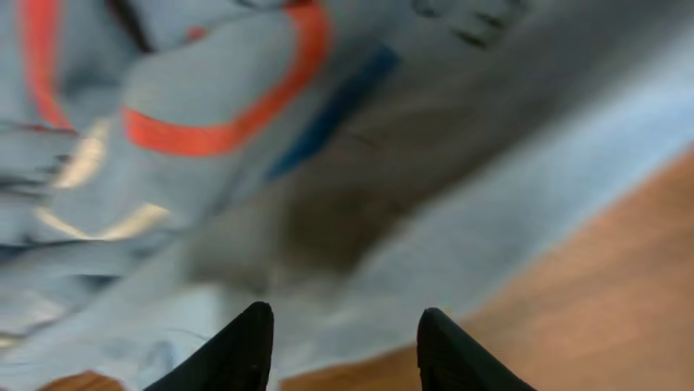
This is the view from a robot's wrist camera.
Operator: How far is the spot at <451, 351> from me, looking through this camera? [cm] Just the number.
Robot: 6.8
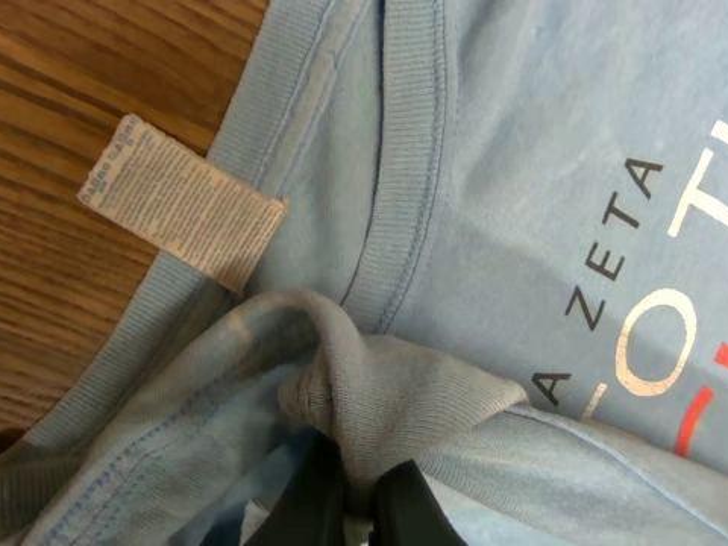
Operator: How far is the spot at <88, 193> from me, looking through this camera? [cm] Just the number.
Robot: 12.8
